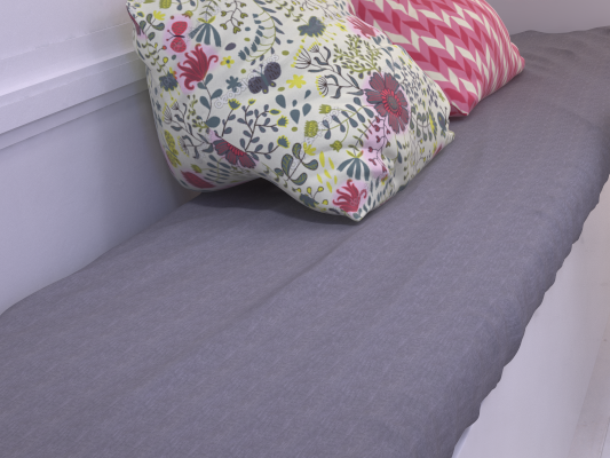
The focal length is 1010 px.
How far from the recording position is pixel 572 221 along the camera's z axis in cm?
165

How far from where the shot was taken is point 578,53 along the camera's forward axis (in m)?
2.91

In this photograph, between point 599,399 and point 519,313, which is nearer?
point 519,313

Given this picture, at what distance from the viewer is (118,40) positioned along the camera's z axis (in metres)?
1.82

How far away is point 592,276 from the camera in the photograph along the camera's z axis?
2122 millimetres

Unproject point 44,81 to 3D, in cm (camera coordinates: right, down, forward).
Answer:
(-42, -24, 160)

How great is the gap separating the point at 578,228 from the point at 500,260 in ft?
1.06

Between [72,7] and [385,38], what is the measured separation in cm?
58

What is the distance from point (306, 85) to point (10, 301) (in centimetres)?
59

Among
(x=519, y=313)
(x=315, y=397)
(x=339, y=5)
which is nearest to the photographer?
(x=315, y=397)

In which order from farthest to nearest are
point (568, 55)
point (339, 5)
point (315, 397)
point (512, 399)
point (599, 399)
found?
point (568, 55)
point (599, 399)
point (339, 5)
point (512, 399)
point (315, 397)

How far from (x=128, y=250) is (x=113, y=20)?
443 millimetres

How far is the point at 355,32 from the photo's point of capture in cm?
182

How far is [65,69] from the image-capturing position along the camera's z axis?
1.67 m

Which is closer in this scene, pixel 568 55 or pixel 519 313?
pixel 519 313

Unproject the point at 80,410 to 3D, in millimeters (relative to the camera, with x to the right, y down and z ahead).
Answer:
(-252, 203, 1148)

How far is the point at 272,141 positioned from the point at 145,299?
0.37m

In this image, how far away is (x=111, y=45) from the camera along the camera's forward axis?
5.89ft

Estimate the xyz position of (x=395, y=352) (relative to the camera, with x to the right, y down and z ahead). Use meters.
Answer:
(0.10, 0.14, 1.20)

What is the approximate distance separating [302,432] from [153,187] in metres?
0.99

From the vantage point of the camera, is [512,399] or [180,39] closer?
[512,399]

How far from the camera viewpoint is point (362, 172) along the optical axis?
1.66 meters

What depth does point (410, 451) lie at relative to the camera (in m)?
1.01
